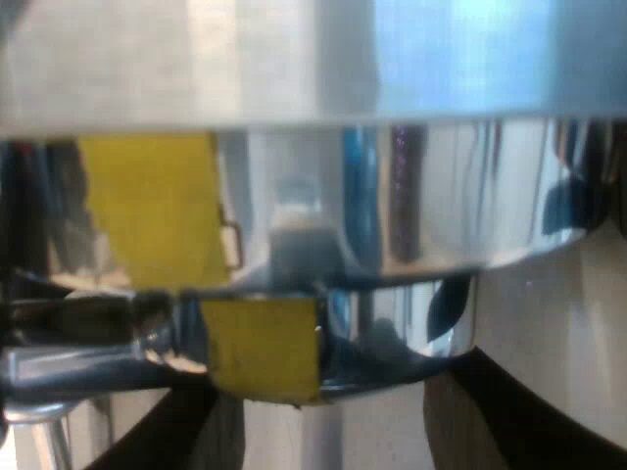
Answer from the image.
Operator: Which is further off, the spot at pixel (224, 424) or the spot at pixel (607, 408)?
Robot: The spot at pixel (607, 408).
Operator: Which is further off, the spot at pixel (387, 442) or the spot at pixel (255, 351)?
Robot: The spot at pixel (387, 442).
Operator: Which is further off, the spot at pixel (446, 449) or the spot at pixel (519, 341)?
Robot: The spot at pixel (519, 341).
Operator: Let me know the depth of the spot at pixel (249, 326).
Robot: About 3.2 in.
